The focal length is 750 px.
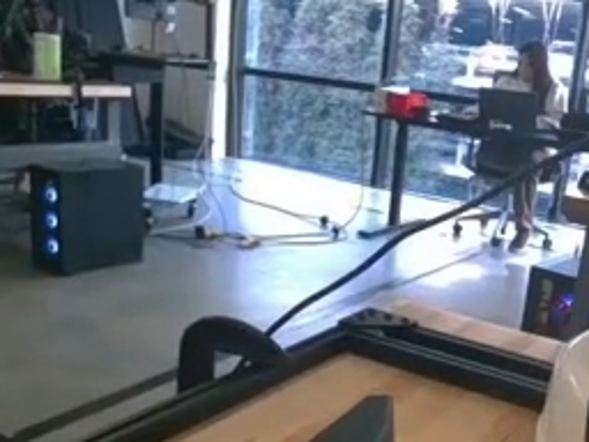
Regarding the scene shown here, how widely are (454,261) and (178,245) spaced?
1531 millimetres

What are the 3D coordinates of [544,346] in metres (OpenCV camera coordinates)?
(0.262, 0.131, 0.745)

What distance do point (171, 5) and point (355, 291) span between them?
2059 mm

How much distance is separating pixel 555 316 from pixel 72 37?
2.754 metres

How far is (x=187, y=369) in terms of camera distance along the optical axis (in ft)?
2.248

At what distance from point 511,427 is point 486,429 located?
0.078 ft

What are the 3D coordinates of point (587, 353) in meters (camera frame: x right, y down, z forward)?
(0.075, 0.034, 0.179)

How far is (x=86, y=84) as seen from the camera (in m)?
3.774

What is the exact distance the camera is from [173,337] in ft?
9.968

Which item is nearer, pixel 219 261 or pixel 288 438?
pixel 288 438

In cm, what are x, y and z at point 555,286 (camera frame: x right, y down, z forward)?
(85.4, 21.1, 233.2)

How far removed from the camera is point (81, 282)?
3618 mm

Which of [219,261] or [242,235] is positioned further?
[242,235]

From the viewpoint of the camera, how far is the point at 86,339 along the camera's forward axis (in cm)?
298.2

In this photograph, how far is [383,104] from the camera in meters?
4.347

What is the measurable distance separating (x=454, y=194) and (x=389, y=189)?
1.619ft

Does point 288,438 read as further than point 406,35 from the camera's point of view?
No

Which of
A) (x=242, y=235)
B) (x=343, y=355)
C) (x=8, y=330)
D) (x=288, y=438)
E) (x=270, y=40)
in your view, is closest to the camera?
(x=288, y=438)

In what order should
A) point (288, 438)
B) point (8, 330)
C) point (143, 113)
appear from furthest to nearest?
point (143, 113) > point (8, 330) > point (288, 438)

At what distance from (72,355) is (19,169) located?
1177 mm

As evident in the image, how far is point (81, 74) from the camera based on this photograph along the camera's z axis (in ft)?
12.645

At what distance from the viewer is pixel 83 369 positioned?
272.7cm

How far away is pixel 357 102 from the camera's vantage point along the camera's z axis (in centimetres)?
521.1
